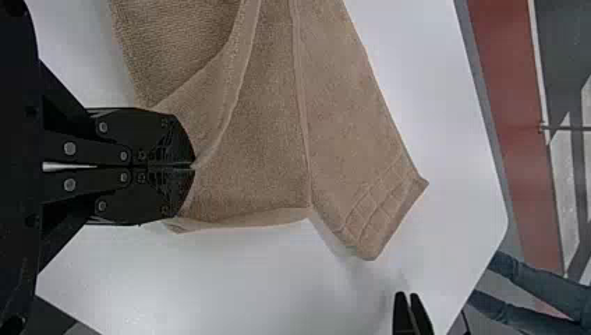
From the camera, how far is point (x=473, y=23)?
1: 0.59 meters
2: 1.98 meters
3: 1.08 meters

2

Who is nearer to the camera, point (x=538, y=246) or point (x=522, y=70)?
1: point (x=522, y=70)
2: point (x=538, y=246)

1

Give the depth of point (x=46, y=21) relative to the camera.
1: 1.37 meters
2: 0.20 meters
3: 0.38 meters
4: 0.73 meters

2

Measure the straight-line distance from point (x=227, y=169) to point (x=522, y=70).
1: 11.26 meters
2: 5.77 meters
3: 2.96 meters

3

